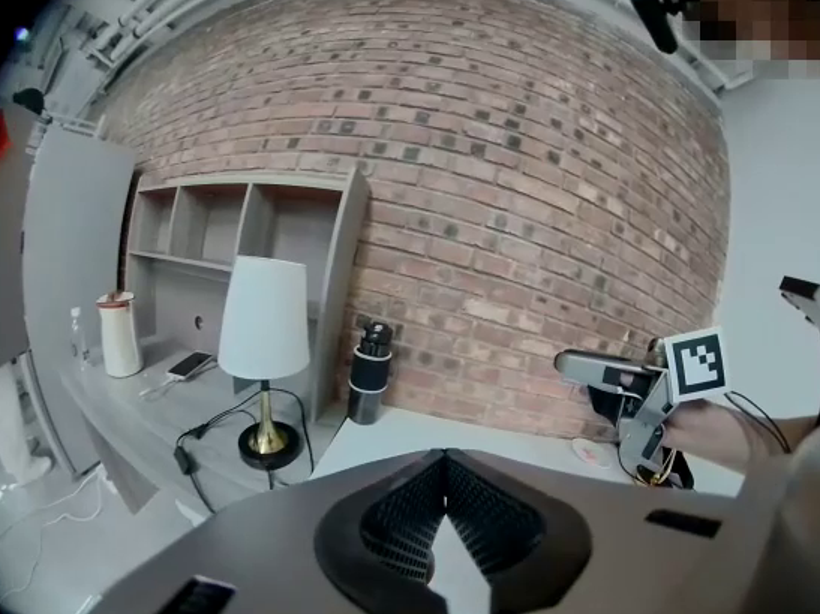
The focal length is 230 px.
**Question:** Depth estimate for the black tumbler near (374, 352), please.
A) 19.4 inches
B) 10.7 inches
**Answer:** A

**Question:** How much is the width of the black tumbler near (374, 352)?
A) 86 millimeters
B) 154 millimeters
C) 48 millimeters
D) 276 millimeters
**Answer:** A

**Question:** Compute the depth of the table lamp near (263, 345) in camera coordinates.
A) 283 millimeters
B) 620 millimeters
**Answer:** A

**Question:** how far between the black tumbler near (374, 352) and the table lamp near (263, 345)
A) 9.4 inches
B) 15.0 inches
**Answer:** A

